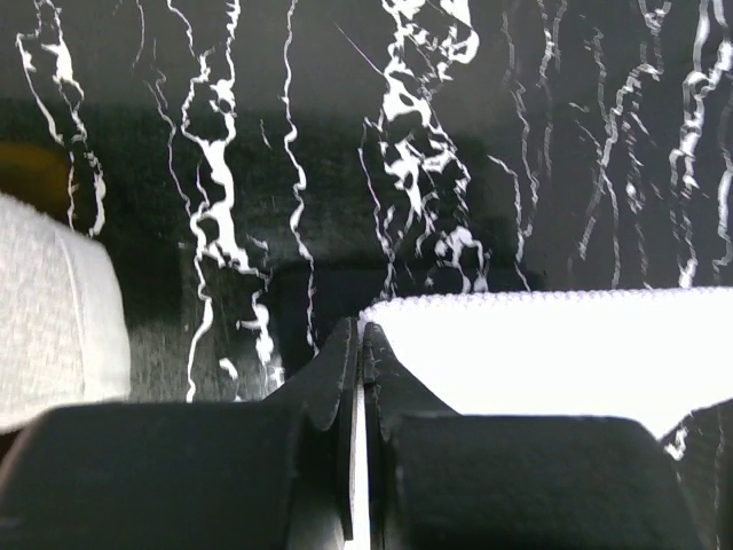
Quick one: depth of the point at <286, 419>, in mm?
36 millimetres.
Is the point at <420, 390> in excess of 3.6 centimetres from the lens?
Yep.
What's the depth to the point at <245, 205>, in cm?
21.5 centimetres.
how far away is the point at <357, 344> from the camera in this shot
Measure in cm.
12.1 centimetres.
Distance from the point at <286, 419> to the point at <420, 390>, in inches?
2.2 inches.
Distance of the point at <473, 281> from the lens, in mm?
260 millimetres.
